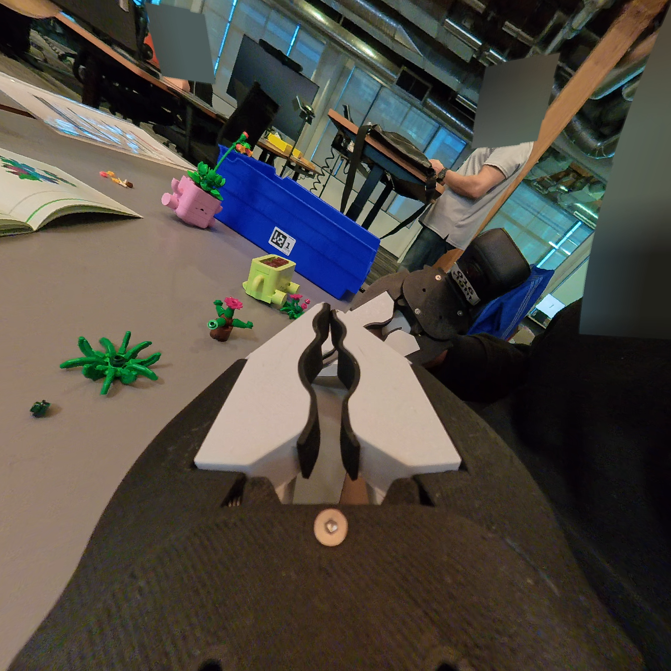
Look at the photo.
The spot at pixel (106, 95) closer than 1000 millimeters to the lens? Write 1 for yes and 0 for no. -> 0
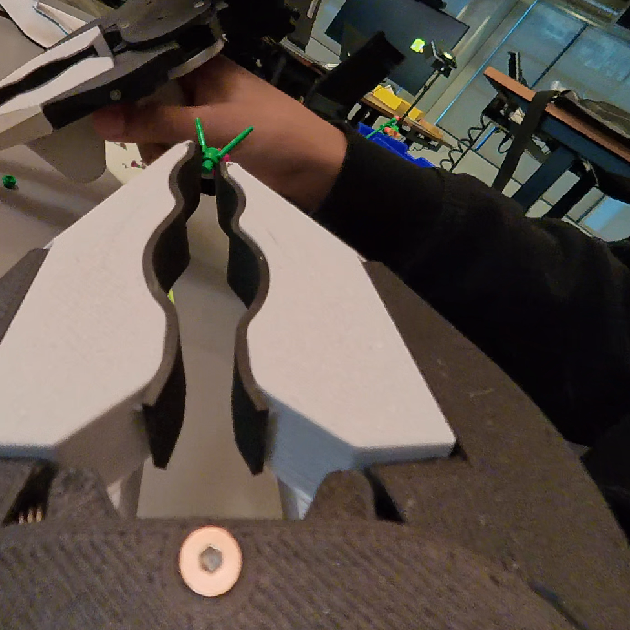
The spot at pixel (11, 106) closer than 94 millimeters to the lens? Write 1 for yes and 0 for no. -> 0
